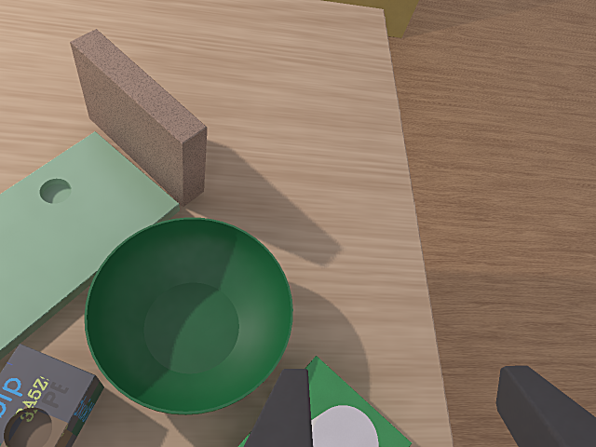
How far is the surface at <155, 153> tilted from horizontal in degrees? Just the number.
90
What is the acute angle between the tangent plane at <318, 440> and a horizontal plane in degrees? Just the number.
0
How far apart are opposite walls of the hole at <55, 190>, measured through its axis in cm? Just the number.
2.3
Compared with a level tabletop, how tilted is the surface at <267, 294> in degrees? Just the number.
51
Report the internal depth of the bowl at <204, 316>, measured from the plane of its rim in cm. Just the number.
4.4
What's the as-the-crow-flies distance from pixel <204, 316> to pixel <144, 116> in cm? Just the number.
15.0
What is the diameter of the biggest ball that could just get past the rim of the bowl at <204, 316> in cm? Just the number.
13.0
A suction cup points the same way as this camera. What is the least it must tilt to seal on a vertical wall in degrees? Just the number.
60
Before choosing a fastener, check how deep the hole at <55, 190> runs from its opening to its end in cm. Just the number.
0.8
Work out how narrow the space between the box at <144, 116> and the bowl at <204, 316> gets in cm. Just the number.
3.5
